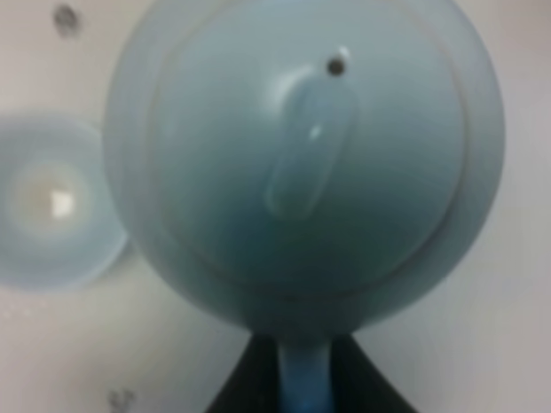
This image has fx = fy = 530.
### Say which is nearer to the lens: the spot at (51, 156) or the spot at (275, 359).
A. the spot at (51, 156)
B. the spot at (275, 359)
B. the spot at (275, 359)

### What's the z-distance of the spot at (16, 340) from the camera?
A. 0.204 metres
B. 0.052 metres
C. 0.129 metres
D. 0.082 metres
A. 0.204 metres

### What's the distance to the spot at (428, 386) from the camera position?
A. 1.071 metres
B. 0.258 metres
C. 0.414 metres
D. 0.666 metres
B. 0.258 metres

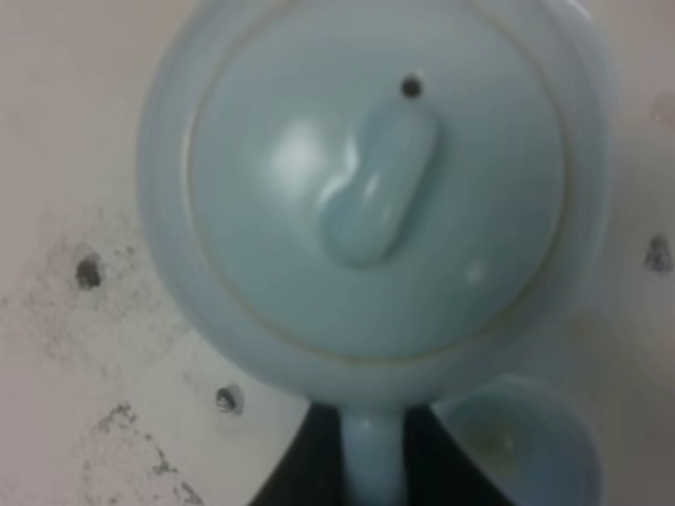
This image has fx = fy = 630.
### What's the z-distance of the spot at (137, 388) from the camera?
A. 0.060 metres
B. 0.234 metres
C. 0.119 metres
B. 0.234 metres

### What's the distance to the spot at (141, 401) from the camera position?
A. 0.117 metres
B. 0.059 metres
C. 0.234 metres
C. 0.234 metres

